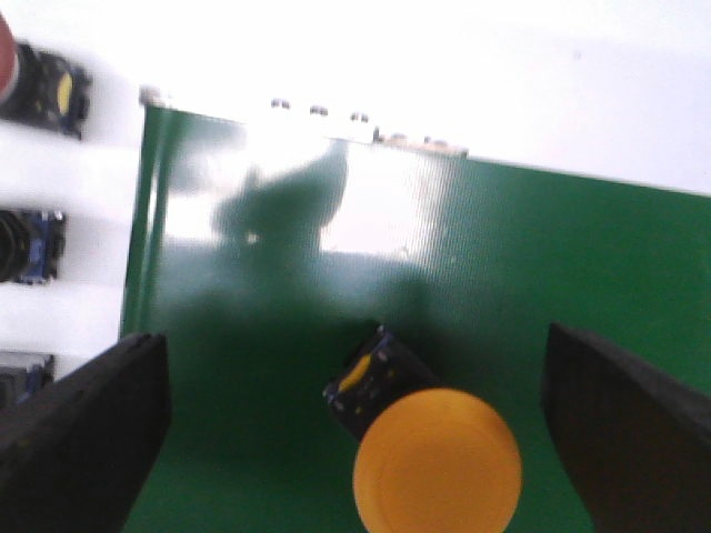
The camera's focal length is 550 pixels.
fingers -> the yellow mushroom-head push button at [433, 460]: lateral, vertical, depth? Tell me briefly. It's 0.015 m to the right, 0.006 m down and 0.011 m back.
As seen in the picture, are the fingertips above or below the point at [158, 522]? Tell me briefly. The fingertips appear above the point at [158, 522] in the picture.
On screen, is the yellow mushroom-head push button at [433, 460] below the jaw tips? Yes.
